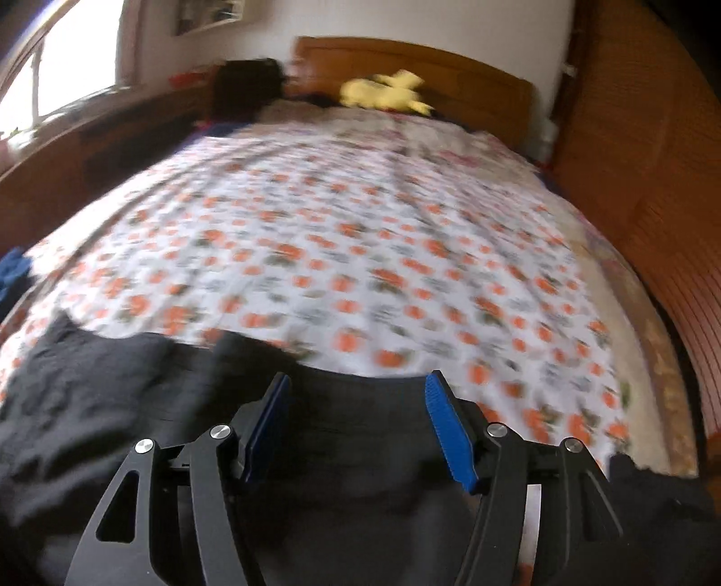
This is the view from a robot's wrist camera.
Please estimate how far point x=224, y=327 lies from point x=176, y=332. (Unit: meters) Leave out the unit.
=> 0.058
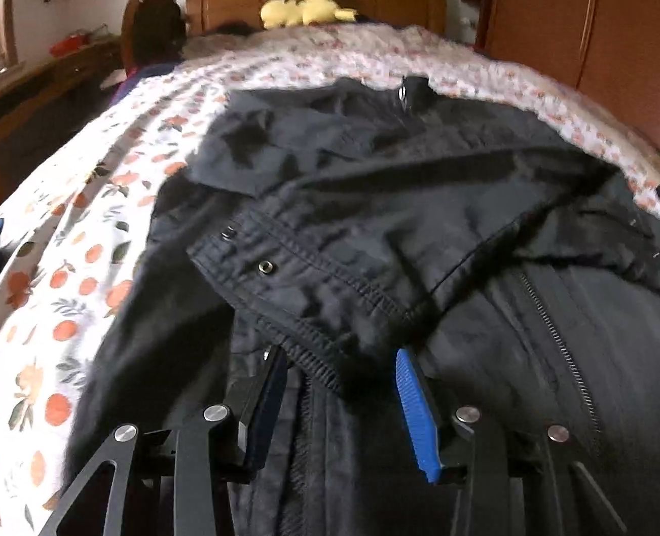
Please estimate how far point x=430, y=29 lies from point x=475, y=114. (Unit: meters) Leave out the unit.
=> 1.577
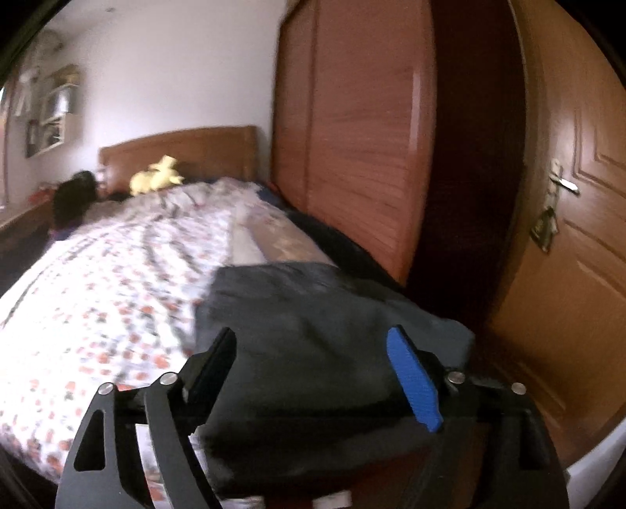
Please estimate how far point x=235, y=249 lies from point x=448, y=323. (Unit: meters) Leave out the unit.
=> 0.610
